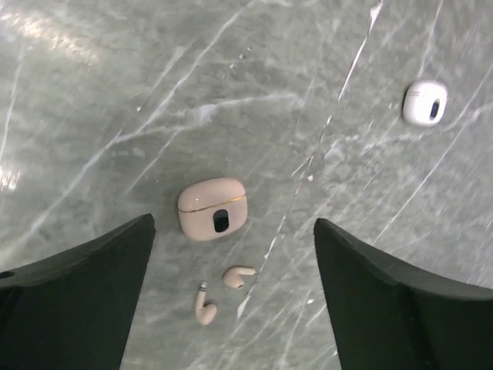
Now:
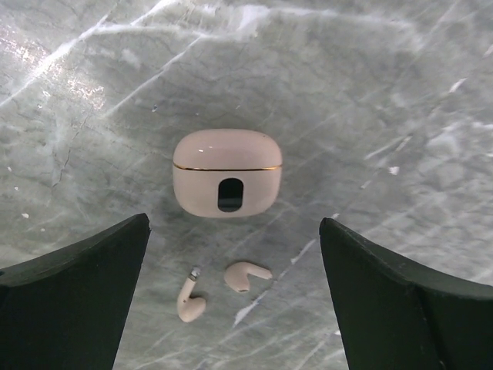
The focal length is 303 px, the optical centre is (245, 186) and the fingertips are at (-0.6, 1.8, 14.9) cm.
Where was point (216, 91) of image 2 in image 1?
[194, 159]
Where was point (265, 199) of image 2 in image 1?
[241, 218]
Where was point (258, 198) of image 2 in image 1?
[237, 218]
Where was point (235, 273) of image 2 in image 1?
[231, 275]
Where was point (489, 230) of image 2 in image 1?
[378, 199]
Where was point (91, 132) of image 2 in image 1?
[118, 206]
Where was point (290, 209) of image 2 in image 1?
[255, 221]
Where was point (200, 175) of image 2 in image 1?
[200, 213]
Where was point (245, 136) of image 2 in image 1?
[220, 181]
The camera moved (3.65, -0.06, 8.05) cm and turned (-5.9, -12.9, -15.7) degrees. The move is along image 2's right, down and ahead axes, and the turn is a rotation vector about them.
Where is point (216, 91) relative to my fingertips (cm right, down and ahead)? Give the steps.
Match in image 1: (194, 159)
Lens distortion: small
With the camera's turn undone = (194, 159) rotated by (5.9, 12.9, 15.7) degrees = (275, 124)
Parallax in x = 275 - 216 = 59 px
Pixels from centre = 275 - 245 = 30 px
Depth = (focal length * move right - pixels from centre * move ahead) / parallax = (303 * 3.65 - 30 * 8.05) / 59 = (1105.95 - 241.5) / 59 = 864.45 / 59 = 14.7 cm
Right of the camera = (x - centre x) * depth / focal length = (216 - 245) * 14.7 / 303 = -1.4 cm
Down from the camera = (y - centre y) * depth / focal length = (91 - 186) * 14.7 / 303 = -4.6 cm
From the fingertips = (right, down, depth) - fingertips = (-1.4, -4.6, 14.7) - (-0.6, 1.8, 14.9) = (-0.8, -6.4, -0.2) cm
If I closed now, would that point be between the fingertips? no
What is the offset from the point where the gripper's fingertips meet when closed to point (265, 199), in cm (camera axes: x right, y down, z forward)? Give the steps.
Match in image 1: (241, 218)
Lens distortion: small
With the camera's turn undone = (241, 218) rotated by (5.9, 12.9, 15.7) degrees = (305, 194)
Parallax in x = 305 - 265 = 40 px
Pixels from centre = 305 - 245 = 60 px
Depth = (focal length * move right - pixels from centre * move ahead) / parallax = (303 * 3.65 - 60 * 8.05) / 40 = (1105.95 - 483) / 40 = 622.95 / 40 = 15.6 cm
Right of the camera = (x - centre x) * depth / focal length = (265 - 245) * 15.6 / 303 = 1.0 cm
Down from the camera = (y - centre y) * depth / focal length = (199 - 186) * 15.6 / 303 = 0.7 cm
From the fingertips = (right, down, depth) - fingertips = (1.0, 0.7, 15.6) - (-0.6, 1.8, 14.9) = (1.6, -1.1, 0.7) cm
If I closed now, would that point be between the fingertips? maybe
